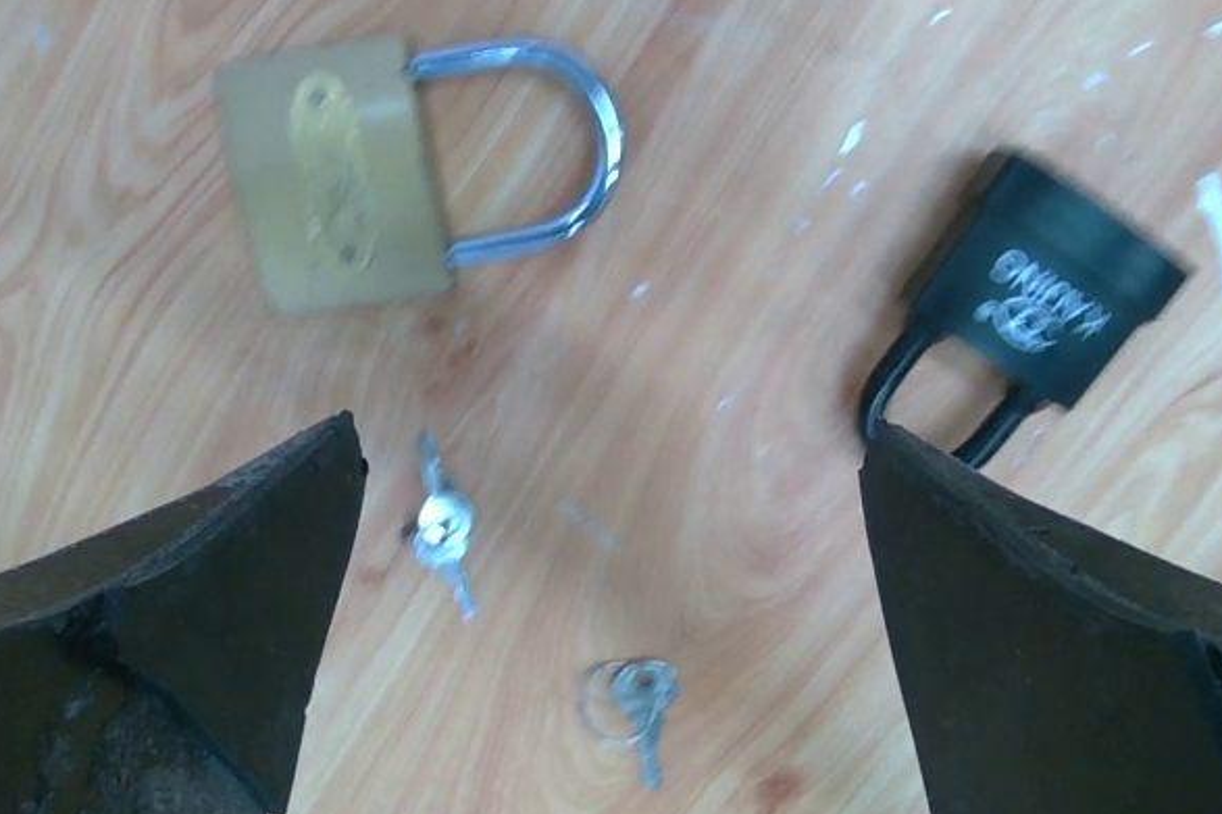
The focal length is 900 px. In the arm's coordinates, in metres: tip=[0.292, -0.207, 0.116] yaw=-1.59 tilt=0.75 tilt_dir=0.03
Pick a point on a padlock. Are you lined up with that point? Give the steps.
Padlock: at (325, 136)
Where the gripper would land if lowered vertically: (628, 342)
Offset right in the image: about -0.077 m
Offset up in the image: about 0.055 m
Image right, in the arm's axes = (cos(yaw), sin(yaw)) = (cos(-1.59), sin(-1.59)) = (-0.019, -1.000)
Image up, in the arm's axes = (-sin(yaw), cos(yaw)) = (1.000, -0.019)
Move = offset right * image right + offset up * image up = -0.077 * (-0.019, -1.000) + 0.055 * (1.000, -0.019) = (0.056, 0.076) m
Target = tip + move = (0.292, -0.207) + (0.056, 0.076) = (0.348, -0.131) m
Length of the move = sqrt(0.056^2 + 0.076^2) = 0.094 m
Lined up (within 0.02 m)? 0.094 >= 0.02, so no
